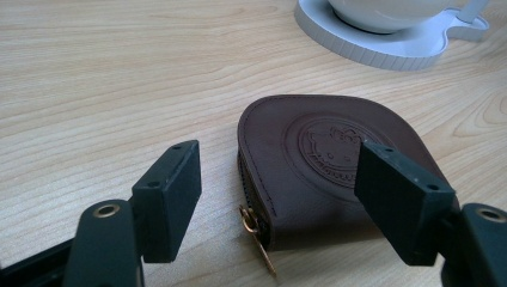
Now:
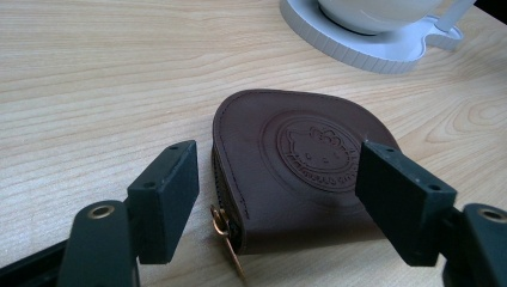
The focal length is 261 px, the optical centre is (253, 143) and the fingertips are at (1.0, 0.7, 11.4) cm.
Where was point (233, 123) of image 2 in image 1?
[257, 128]
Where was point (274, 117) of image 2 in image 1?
[295, 120]
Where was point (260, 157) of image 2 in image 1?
[283, 158]
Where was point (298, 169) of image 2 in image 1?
[321, 168]
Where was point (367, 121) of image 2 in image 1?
[389, 119]
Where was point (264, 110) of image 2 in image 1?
[286, 114]
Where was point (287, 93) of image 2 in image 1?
[306, 97]
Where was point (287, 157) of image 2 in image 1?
[309, 157]
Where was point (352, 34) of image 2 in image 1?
[368, 34]
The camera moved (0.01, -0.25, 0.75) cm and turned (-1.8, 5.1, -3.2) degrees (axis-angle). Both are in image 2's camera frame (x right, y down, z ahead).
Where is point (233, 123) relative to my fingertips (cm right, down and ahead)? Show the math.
Same point in image 1: (257, 128)
Lens distortion: small
Without the rotation = (257, 128) rotated by (1.8, -5.1, 3.2) degrees = (235, 119)
Disparity in y = 119 - 123 = -4 px, too small to triangulate
Depth ~ 12.8 cm
Right of the camera = (x - centre x) * depth / focal length = (233 - 253) * 12.8 / 261 = -1.0 cm
Down from the camera = (y - centre y) * depth / focal length = (123 - 143) * 12.8 / 261 = -1.0 cm
From the fingertips = (right, down, depth) - fingertips = (-1.0, -1.0, 12.8) - (1.0, 0.7, 11.4) = (-2.0, -1.7, 1.4) cm
Would closing now pinch that exact spot? no
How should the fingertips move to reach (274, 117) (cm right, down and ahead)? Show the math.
Same point in image 1: (295, 120)
Lens distortion: small
Without the rotation = (295, 120) rotated by (1.8, -5.1, 3.2) degrees = (273, 114)
Disparity in y = 114 - 117 = -3 px, too small to triangulate
Depth ~ 13.9 cm
Right of the camera = (x - centre x) * depth / focal length = (274 - 253) * 13.9 / 261 = 1.1 cm
Down from the camera = (y - centre y) * depth / focal length = (117 - 143) * 13.9 / 261 = -1.4 cm
From the fingertips = (right, down, depth) - fingertips = (1.1, -1.4, 13.9) - (1.0, 0.7, 11.4) = (0.1, -2.1, 2.5) cm
Would closing now pinch that exact spot? no
